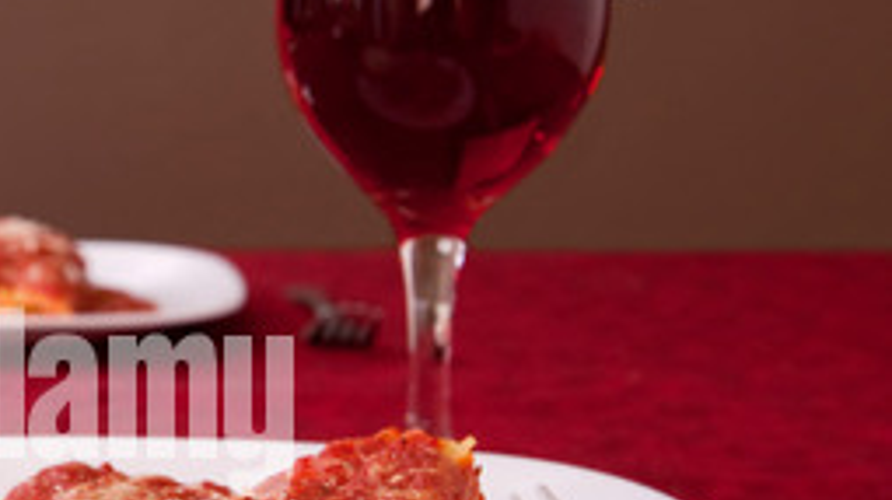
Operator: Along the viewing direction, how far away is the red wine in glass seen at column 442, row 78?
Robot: About 29.8 in.
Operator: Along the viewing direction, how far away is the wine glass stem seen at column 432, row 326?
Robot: About 30.7 in.
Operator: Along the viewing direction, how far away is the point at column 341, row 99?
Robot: About 30.4 in.
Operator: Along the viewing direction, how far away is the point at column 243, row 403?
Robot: About 37.3 in.
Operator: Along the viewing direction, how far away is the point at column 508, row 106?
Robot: About 30.1 in.
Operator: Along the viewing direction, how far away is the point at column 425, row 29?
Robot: About 29.4 in.
